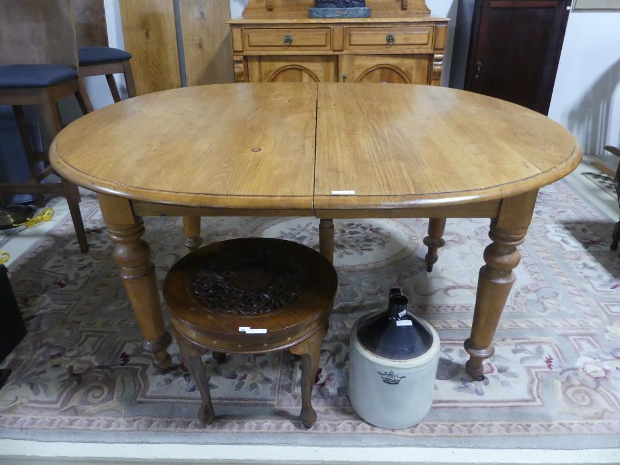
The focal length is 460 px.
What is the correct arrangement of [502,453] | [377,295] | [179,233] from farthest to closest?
[179,233], [377,295], [502,453]

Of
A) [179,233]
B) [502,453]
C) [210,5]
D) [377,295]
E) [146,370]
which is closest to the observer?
[502,453]

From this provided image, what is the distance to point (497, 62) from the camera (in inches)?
106

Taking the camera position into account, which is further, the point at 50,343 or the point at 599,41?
the point at 599,41

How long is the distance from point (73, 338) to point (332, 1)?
2.20 m

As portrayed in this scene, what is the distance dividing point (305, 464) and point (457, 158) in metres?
0.82

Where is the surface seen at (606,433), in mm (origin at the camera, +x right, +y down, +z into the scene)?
(772, 524, 1196)

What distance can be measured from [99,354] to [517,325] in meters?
1.40

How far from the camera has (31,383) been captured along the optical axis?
137 cm

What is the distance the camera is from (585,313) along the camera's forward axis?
165 cm

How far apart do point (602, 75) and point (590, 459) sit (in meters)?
2.87

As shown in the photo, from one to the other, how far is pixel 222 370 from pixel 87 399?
39 centimetres

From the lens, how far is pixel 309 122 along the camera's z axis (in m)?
1.36

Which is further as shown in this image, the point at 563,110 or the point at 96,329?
the point at 563,110

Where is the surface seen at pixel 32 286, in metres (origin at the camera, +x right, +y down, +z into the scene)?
(-1.11, 0.21, 1.83)

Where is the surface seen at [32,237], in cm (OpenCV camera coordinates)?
(-134, 2, 222)

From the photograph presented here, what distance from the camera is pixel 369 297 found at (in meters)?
1.75

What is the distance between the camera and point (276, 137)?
1216mm

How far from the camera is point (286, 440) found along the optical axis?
3.90 ft

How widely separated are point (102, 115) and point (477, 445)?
56.0 inches

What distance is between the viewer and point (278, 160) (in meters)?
1.05

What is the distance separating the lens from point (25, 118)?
2464mm

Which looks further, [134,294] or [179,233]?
[179,233]
